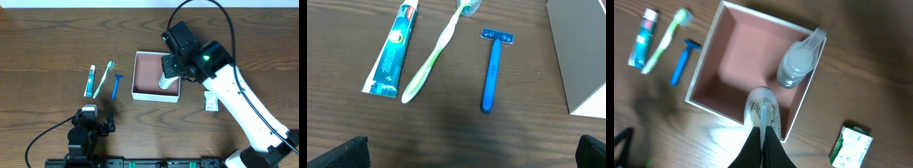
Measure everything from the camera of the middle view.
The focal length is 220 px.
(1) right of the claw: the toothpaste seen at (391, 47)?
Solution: no
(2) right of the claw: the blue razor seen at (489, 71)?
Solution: yes
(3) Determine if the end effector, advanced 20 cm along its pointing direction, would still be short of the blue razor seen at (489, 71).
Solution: no
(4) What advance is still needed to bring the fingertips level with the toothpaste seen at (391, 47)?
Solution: About 156 mm, forward only.
